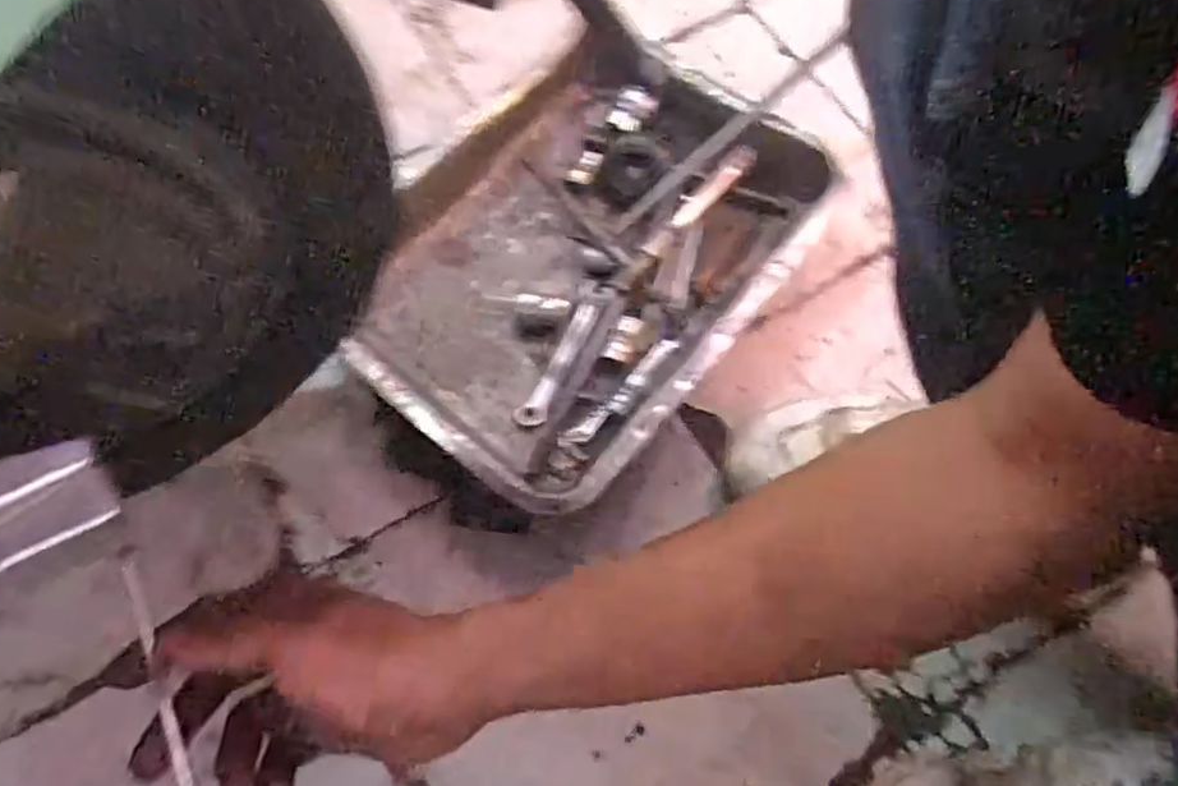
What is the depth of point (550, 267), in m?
0.629
